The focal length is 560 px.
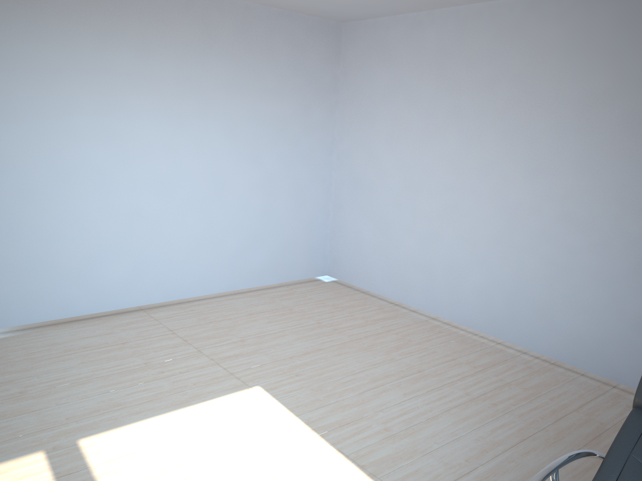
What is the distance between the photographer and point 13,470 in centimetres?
283

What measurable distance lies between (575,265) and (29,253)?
14.4ft

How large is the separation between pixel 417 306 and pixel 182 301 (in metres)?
2.37

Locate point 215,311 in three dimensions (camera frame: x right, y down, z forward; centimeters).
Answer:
(-101, 68, 535)

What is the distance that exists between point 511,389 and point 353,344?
4.33 ft

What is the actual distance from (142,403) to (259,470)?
1044mm

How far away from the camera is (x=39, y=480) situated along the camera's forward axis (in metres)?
2.76

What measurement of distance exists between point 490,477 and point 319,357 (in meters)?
1.74

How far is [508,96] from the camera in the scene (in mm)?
4696

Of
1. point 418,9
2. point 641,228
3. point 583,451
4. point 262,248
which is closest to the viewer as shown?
point 583,451

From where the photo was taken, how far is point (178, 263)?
542 centimetres

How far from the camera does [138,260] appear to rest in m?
5.16

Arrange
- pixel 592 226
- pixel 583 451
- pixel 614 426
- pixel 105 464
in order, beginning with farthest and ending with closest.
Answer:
pixel 592 226 → pixel 614 426 → pixel 105 464 → pixel 583 451

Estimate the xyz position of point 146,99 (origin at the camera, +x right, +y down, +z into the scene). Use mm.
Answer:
(-1543, -1244, 4912)

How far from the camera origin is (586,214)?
4.28 metres

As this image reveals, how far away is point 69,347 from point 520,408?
3382 mm

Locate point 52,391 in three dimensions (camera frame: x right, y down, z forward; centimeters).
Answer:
(-176, 99, 365)

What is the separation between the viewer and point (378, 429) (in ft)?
11.2

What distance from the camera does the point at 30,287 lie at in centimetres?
460

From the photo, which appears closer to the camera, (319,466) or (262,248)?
(319,466)

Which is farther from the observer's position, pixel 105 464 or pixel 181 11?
pixel 181 11

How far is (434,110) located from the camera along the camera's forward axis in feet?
17.4

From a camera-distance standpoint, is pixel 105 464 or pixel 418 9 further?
pixel 418 9
